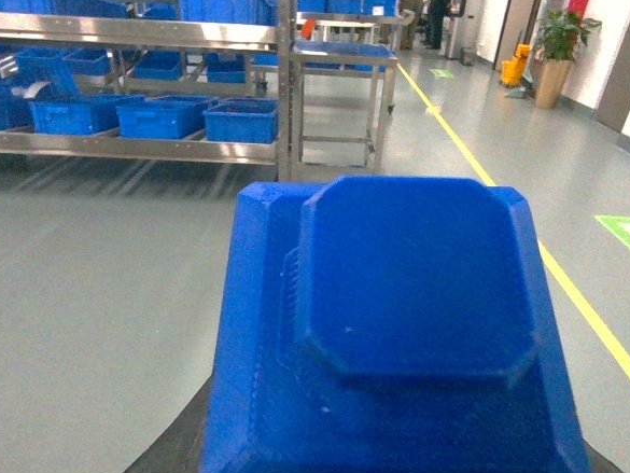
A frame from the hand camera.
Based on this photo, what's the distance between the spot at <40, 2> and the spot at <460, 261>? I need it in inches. That's roughly 96.1 inches.
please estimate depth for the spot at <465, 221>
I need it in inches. Roughly 2.5 inches from the viewpoint.
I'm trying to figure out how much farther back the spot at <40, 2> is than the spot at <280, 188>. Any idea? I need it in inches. Just about 72.9 inches.
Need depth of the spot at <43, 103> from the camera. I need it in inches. The depth is 87.3 inches.
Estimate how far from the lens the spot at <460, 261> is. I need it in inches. Close to 2.5 inches.
